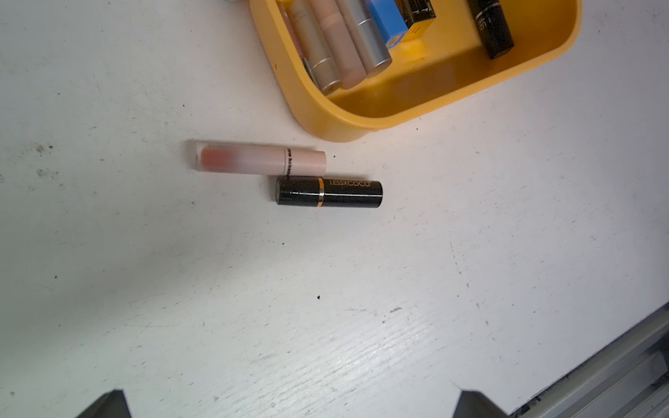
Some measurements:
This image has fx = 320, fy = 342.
The black tube at pixel (328, 194) is at a depth of 9.2 inches.
In this image, the depth of the pink tube at pixel (258, 160) is roughly 8.7 inches.
The camera depth at the table at pixel (45, 266) is 7.2 inches.
